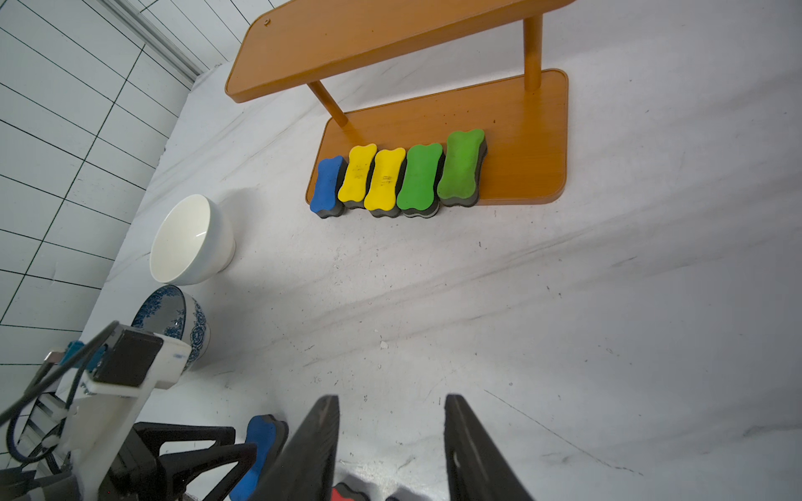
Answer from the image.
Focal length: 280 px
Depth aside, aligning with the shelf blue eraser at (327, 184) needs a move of eight centimetres to the left and zero centimetres up.
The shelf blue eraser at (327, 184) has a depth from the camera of thirty-four centimetres.
